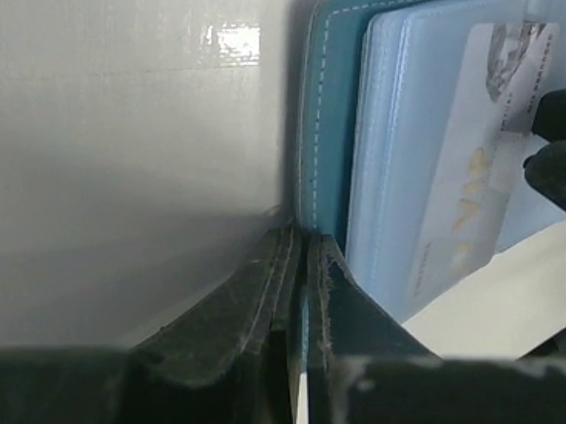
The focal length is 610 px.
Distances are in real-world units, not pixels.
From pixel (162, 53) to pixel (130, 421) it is 87 mm.
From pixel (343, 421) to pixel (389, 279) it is 138 mm.
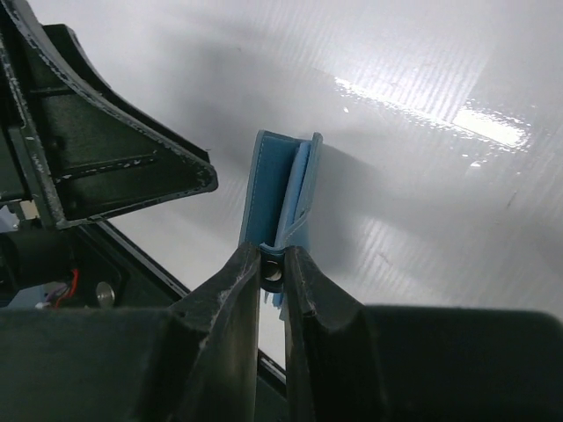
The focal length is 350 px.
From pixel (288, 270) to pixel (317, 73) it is 170 mm.
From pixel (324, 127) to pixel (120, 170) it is 136 mm.
